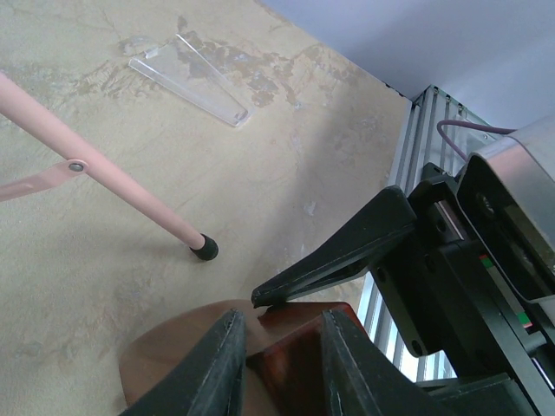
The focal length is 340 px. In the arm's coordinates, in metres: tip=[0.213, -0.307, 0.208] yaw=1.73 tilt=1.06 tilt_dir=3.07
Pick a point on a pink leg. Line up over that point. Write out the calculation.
Pink leg: pixel (20, 107)
Spot straight below the gripper: (280, 330)
Offset right in the image ≈ -0.101 m
Offset up in the image ≈ 0.087 m
Image right, in the arm's axes = (cos(yaw), sin(yaw)) = (cos(1.73), sin(1.73)) = (-0.159, 0.987)
Image up, in the arm's axes = (-sin(yaw), cos(yaw)) = (-0.987, -0.159)
Move = offset right × image right + offset up × image up = -0.101 × (-0.159, 0.987) + 0.087 × (-0.987, -0.159) = (-0.070, -0.114) m
Goal = tip + move = (0.213, -0.307) + (-0.070, -0.114) = (0.143, -0.421) m
Distance to move = √((-0.070)² + (-0.114)²) = 0.134 m
Lined up to begin with (within 0.02 m)? 0.134 ≥ 0.02, so no
